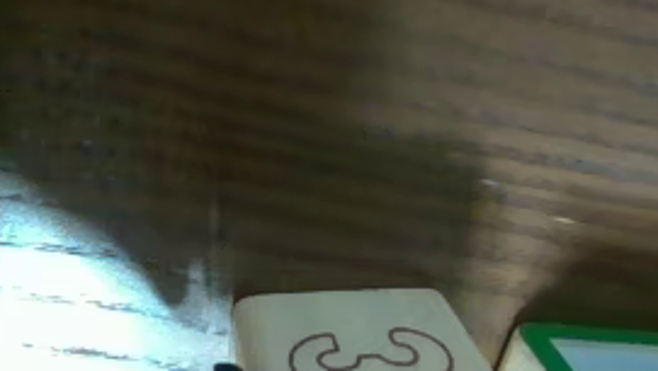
### How far is it from the spot at pixel [142, 56] over to the spot at pixel [302, 180] in inches?
1 inch

### Measure how far the spot at pixel [227, 161] and the spot at pixel [324, 352] are from each other. (in inches)
1 inch

### Which is farther from the spot the photo was taken from, the spot at pixel [227, 161] or the spot at pixel [571, 343]?
a) the spot at pixel [571, 343] b) the spot at pixel [227, 161]
a

### dist the spot at pixel [571, 343] to the spot at pixel [229, 132]?
a) 4 inches b) 1 inch c) 2 inches
c

### How far off is the spot at pixel [142, 56] from whoever took this picture?
a) 8 inches b) 4 inches c) 2 inches
b

### In this photo, does the spot at pixel [498, 149] lie less than 2 inches from the point the shot was taken from?
a) No b) Yes
a

### Determine whether the spot at pixel [324, 352] is positioned at a distance of less than 7 inches from the camera.
a) No b) Yes
b

